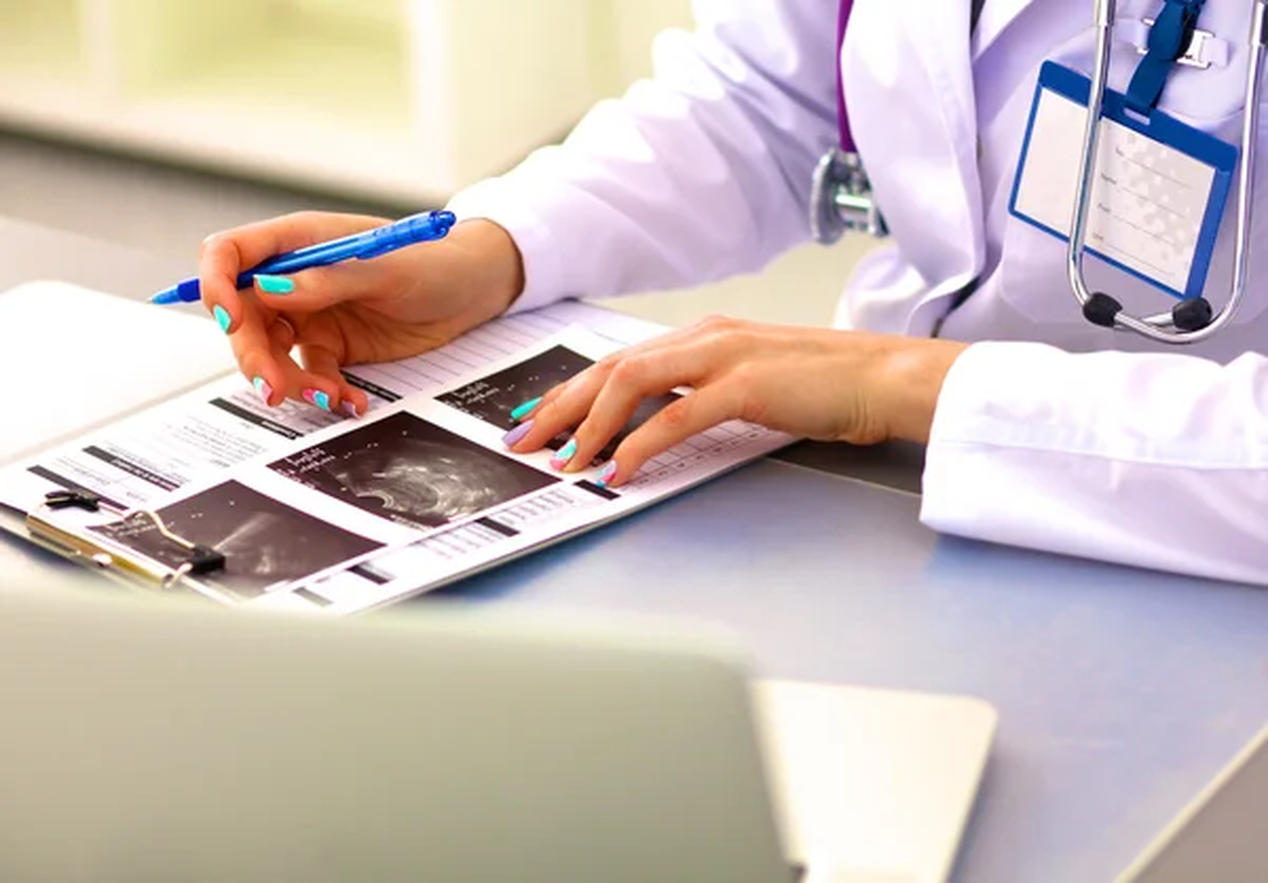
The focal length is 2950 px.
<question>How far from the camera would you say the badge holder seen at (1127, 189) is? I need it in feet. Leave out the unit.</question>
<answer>4.3</answer>
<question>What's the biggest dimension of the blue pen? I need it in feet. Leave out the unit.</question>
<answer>0.4</answer>
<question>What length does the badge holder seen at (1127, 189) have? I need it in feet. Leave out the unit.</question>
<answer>0.4</answer>
